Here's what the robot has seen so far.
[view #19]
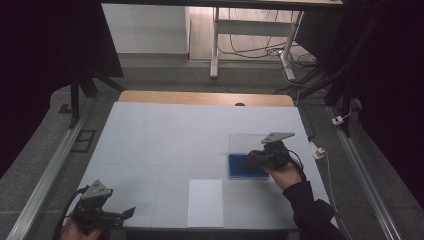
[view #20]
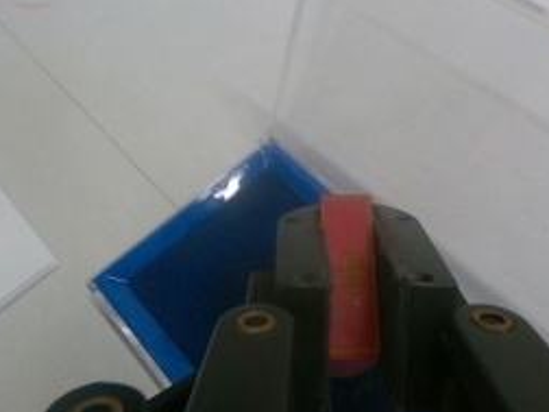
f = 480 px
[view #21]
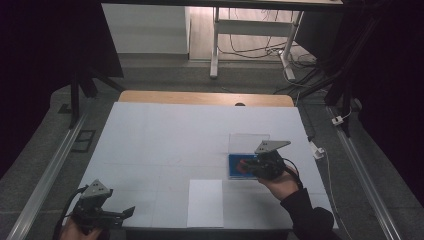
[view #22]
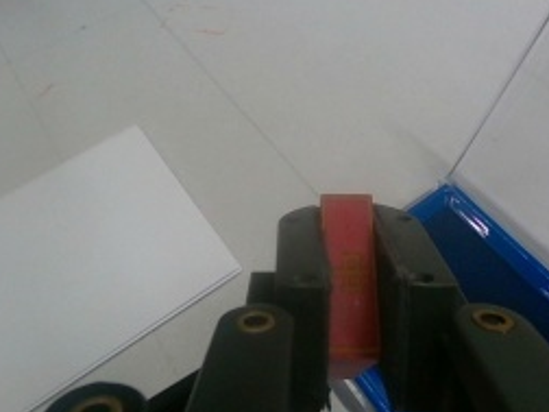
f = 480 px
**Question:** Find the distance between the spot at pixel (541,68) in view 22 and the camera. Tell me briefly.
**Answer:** Approximately 9.7 inches.

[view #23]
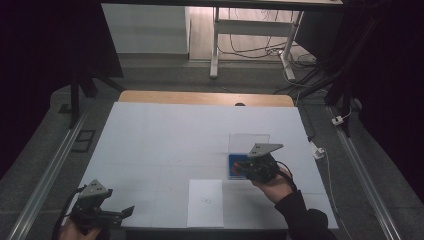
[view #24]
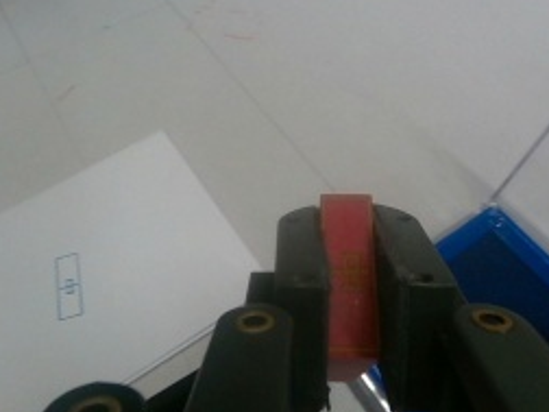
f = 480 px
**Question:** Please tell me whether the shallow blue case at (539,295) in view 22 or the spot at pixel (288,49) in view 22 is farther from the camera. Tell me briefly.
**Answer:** The spot at pixel (288,49) in view 22 lies farther out.

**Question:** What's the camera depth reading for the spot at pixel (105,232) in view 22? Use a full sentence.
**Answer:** The spot at pixel (105,232) in view 22 sits about 8.7 inches away.

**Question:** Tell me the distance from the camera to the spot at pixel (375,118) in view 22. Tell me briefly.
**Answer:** It's roughly 9.4 inches from the lens.

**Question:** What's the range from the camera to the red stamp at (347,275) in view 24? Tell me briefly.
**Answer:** 3.7 inches from the camera.

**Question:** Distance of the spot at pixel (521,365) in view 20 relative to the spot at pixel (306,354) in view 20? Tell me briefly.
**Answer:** That's roughly 1.3 inches.

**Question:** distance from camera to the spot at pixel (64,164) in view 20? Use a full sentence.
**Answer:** The camera is 8.3 inches from the spot at pixel (64,164) in view 20.

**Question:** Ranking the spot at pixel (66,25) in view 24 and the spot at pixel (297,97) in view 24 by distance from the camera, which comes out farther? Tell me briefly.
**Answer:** The spot at pixel (66,25) in view 24 lies farther out.

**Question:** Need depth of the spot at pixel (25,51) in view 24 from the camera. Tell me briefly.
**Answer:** Close to 11.6 inches.

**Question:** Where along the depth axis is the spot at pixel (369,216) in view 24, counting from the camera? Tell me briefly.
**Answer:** About 4.0 inches from the camera.

